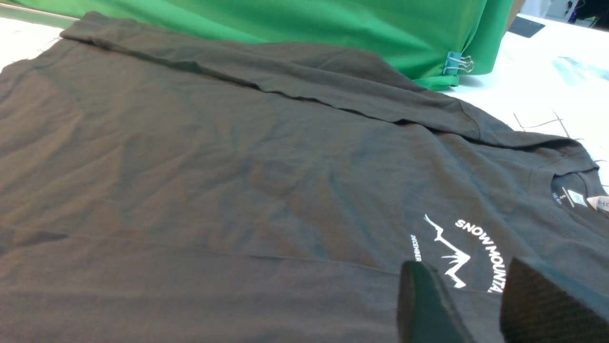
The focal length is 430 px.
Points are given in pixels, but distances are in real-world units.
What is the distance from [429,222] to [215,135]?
0.721ft

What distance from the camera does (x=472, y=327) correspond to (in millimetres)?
280

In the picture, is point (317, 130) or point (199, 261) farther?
point (317, 130)

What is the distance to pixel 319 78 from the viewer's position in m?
0.573

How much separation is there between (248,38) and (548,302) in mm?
608

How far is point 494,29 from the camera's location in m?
0.642

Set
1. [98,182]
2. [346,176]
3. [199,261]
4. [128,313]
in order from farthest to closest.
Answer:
1. [346,176]
2. [98,182]
3. [199,261]
4. [128,313]

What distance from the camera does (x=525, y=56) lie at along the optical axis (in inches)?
34.56

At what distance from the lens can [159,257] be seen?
0.292 metres

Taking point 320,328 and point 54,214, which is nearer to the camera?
point 320,328

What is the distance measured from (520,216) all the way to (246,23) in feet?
1.465

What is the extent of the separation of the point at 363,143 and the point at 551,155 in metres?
0.229

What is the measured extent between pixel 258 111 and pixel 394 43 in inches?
10.23

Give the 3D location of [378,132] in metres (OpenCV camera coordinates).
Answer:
(0.077, -0.055, 0.503)

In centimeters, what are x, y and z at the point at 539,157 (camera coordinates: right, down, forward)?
(26.6, -2.6, 51.0)

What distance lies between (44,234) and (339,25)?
46.9 centimetres

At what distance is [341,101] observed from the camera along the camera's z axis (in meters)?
0.536

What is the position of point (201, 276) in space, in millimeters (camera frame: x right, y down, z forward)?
(-73, 63, 284)

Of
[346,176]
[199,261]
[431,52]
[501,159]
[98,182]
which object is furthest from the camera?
[431,52]

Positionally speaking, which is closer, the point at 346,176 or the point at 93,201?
the point at 93,201

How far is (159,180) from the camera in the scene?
357mm

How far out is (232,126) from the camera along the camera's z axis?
447 millimetres

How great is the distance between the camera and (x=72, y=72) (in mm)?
494
